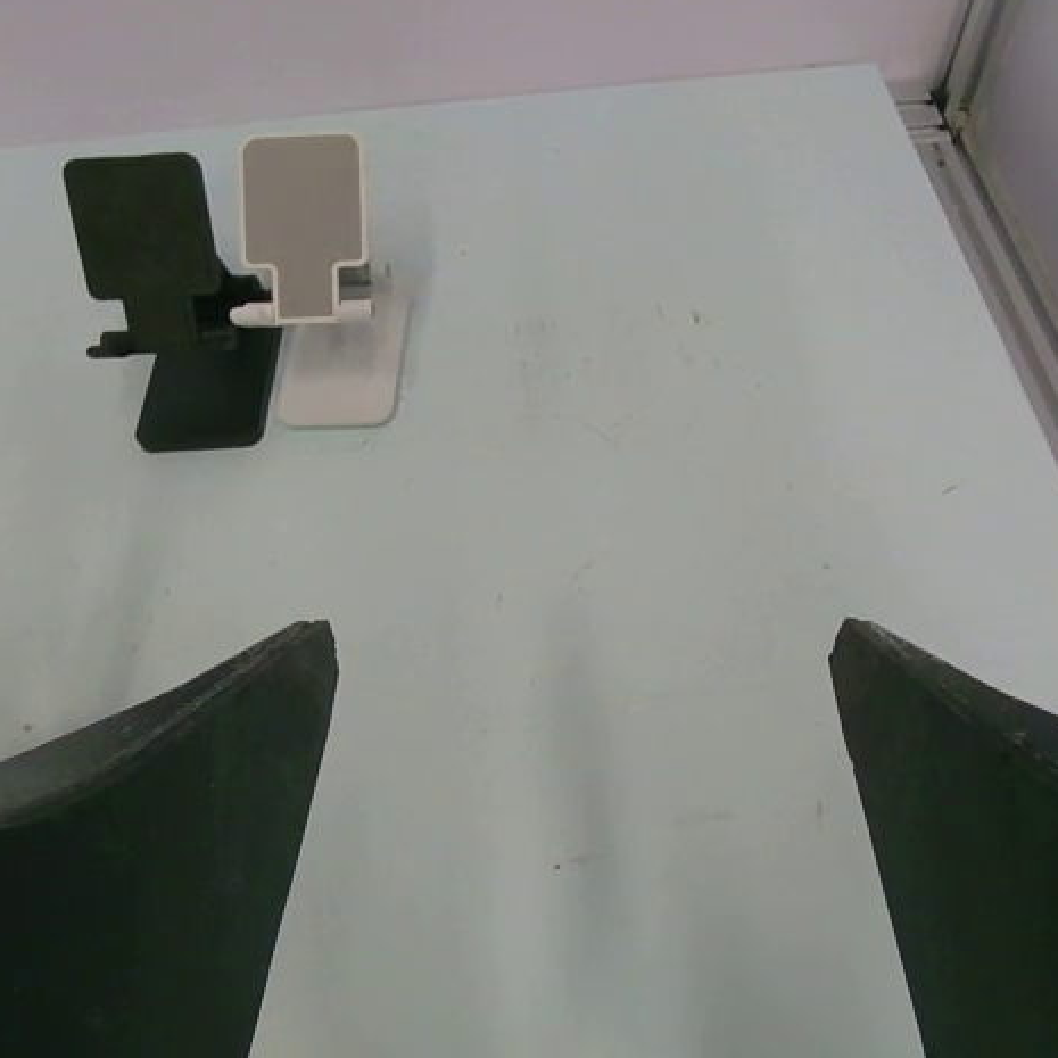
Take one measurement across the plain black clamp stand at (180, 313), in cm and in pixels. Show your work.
Actual span: about 15.0 cm
Edge pixels: (158, 155), (200, 450)
Span in pixels = sqrt((200 - 158)^2 + (450 - 155)^2) = 298 px
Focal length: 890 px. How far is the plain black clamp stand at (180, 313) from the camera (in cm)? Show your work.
Distance from the camera = focal length * actual span / span in pixels = 890 * 15.0 / 298 = 44.8 cm
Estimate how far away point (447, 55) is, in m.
0.614
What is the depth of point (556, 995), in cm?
35.0
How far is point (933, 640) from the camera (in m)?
0.420
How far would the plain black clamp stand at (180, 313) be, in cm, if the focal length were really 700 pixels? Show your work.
Distance from the camera = focal length * actual span / span in pixels = 700 * 15.0 / 298 = 35.2 cm
